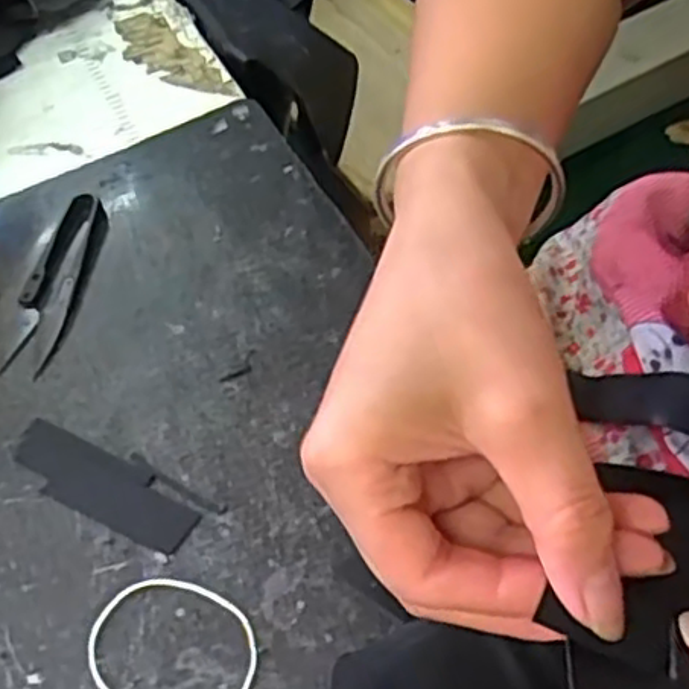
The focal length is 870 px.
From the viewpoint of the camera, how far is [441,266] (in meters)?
0.231

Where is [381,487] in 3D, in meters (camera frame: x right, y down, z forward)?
(0.008, 0.035, 0.221)

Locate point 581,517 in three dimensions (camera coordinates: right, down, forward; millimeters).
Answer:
(56, 41, 215)

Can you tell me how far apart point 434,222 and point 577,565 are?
0.311 feet

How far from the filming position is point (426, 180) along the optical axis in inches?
9.98

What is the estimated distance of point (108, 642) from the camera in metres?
0.316

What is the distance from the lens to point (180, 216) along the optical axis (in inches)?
16.74

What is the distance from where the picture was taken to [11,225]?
429 millimetres

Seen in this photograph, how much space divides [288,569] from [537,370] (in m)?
0.154

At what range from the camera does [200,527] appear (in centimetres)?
33.9

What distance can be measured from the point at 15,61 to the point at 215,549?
1.132 ft

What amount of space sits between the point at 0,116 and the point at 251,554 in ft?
1.030

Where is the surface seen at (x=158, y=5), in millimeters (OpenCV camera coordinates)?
(-120, -216, 542)

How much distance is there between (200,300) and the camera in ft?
1.303

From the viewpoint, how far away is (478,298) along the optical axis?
22.5 centimetres

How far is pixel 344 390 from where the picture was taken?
0.746 ft

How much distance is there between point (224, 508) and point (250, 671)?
0.062 metres
